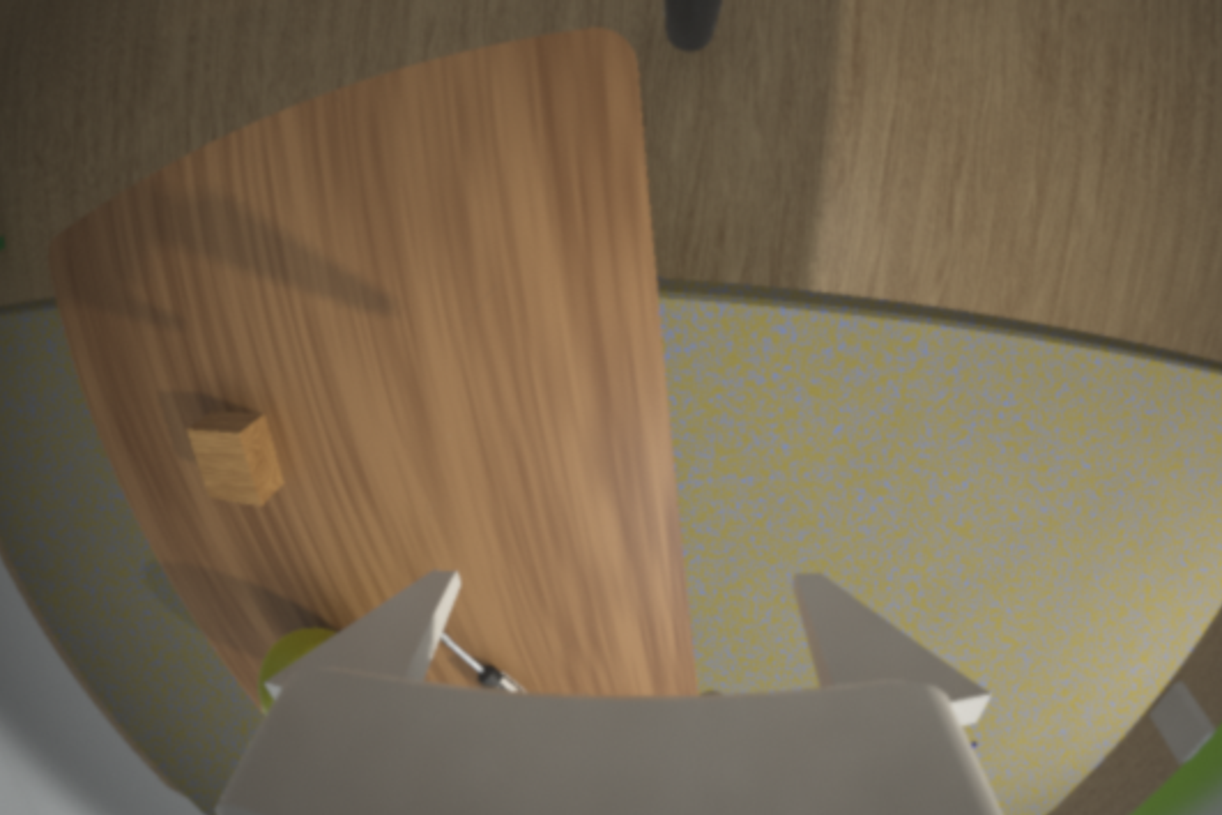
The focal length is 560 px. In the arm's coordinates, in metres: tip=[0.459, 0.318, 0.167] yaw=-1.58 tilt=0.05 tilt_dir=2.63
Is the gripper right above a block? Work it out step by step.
Block: at (235, 456)
Spot straight below the gripper: (640, 435)
Error right in the image ≈ -0.177 m
Error up in the image ≈ -0.003 m
Image right, in the arm's axes = (cos(yaw), sin(yaw)) = (cos(-1.58), sin(-1.58)) = (-0.009, -1.000)
Image up, in the arm's axes = (-sin(yaw), cos(yaw)) = (1.000, -0.009)
Move = error right × image right + error up × image up = -0.177 × (-0.009, -1.000) + (-0.003) × (1.000, -0.009) = (-0.001, 0.177) m
New position = tip + move = (0.459, 0.318) + (-0.001, 0.177) = (0.458, 0.495) m
Distance to move = √((-0.001)² + 0.177²) = 0.177 m
Lined up (within 0.02 m)? 0.177 ≥ 0.02, so no
